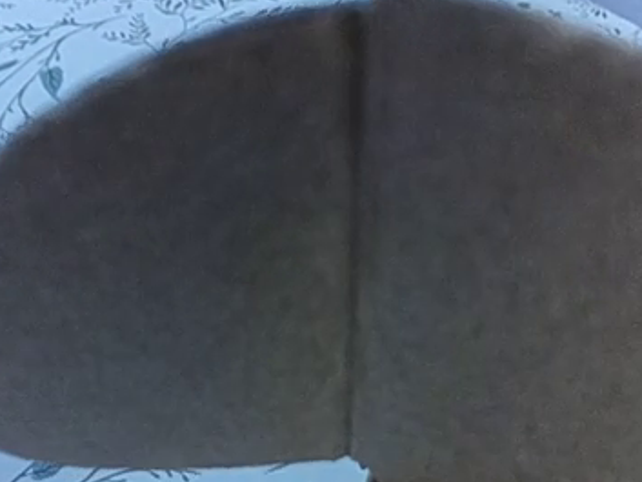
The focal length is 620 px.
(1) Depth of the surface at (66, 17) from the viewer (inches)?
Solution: 14.9 in
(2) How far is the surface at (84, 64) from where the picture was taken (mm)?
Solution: 349 mm
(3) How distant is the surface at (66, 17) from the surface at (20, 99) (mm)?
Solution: 85 mm
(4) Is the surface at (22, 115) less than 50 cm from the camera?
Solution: yep
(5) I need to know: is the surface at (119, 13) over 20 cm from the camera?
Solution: yep
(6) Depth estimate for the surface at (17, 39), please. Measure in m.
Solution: 0.362 m
